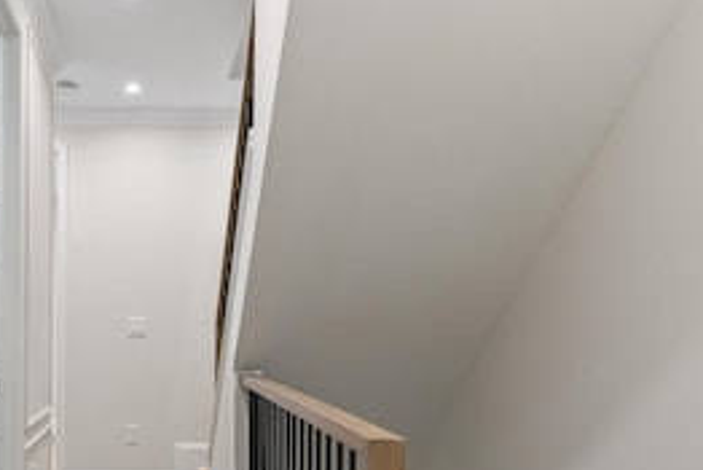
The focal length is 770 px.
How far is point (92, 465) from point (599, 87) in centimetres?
365

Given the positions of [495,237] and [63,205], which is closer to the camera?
[495,237]

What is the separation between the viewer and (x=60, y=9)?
11.2ft

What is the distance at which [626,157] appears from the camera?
2.48m

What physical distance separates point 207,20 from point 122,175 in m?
1.58

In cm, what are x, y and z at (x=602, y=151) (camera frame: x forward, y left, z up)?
(259, -69, 22)

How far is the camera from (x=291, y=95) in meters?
2.23

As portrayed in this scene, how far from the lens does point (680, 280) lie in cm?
221

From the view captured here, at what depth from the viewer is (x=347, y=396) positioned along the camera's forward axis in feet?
11.2

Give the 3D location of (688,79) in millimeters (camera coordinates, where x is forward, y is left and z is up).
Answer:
(2262, -790, 366)

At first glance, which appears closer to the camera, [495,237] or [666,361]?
[666,361]

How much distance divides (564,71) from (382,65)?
1.64ft

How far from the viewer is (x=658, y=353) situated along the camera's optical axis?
89.0 inches

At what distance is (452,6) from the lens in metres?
2.14

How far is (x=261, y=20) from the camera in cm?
256

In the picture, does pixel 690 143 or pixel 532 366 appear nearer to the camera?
pixel 690 143

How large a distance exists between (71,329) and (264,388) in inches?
101

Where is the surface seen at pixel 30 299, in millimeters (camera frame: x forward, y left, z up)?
(3042, 1341, -260)

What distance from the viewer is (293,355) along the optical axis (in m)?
3.14

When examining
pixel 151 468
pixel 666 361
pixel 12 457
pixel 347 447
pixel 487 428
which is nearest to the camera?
pixel 347 447

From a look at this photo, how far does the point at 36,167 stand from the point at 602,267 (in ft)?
7.25

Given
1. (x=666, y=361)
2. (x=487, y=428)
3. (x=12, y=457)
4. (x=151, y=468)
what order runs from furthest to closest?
(x=151, y=468)
(x=487, y=428)
(x=12, y=457)
(x=666, y=361)

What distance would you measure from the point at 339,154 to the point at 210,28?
1.68 meters
